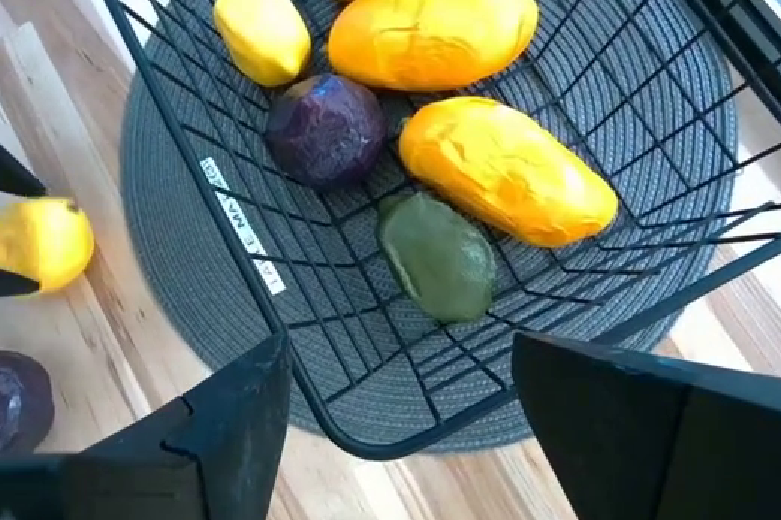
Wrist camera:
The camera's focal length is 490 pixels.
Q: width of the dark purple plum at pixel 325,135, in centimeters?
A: 6.1 cm.
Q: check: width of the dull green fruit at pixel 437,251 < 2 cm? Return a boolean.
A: False
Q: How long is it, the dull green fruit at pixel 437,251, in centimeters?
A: 7.9 cm.
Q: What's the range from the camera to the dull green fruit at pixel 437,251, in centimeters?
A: 24.6 cm.
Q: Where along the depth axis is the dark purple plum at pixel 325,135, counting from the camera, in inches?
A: 9.9 in.
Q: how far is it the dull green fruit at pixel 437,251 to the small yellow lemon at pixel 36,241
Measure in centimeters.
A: 22.1 cm.
